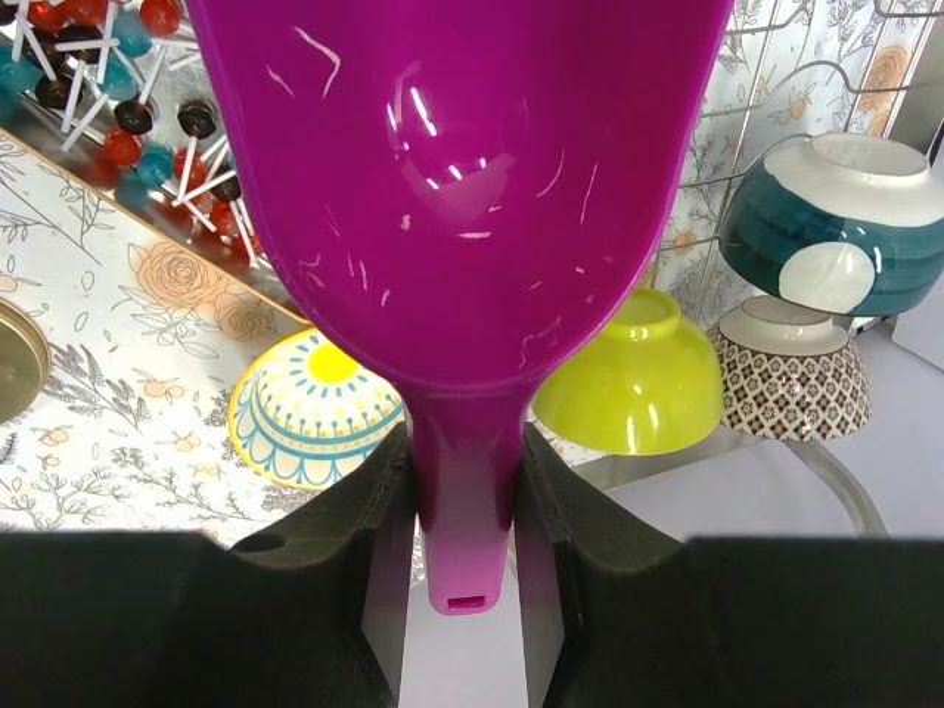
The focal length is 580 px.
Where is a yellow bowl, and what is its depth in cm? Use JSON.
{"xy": [637, 391], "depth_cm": 29.1}
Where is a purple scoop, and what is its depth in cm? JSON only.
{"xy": [460, 165], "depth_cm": 8.3}
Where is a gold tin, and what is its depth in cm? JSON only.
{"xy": [24, 350], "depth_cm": 28.1}
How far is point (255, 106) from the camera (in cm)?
7.2
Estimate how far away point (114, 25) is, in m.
0.218
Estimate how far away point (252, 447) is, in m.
0.317
